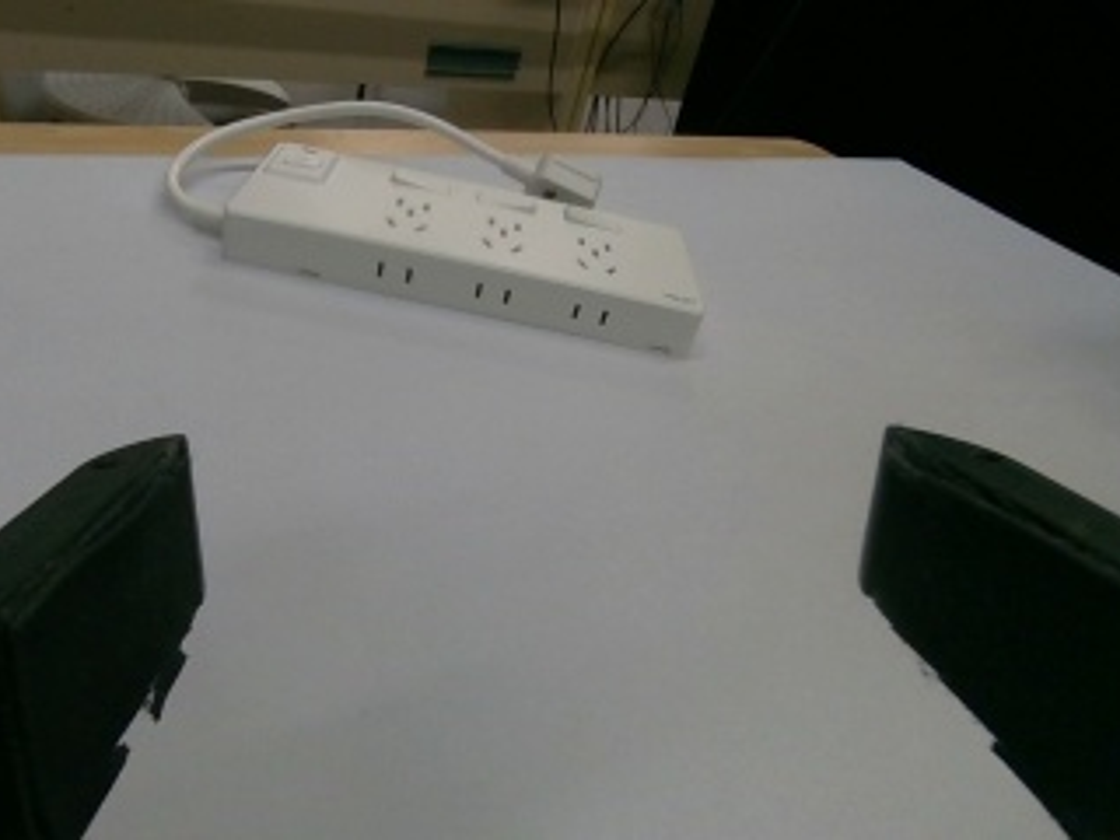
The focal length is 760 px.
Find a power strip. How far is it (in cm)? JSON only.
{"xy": [386, 229], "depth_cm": 33.4}
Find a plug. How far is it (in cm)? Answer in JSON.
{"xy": [561, 183], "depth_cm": 40.0}
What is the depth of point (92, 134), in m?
0.46
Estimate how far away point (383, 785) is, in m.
0.17
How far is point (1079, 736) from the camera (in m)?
0.07
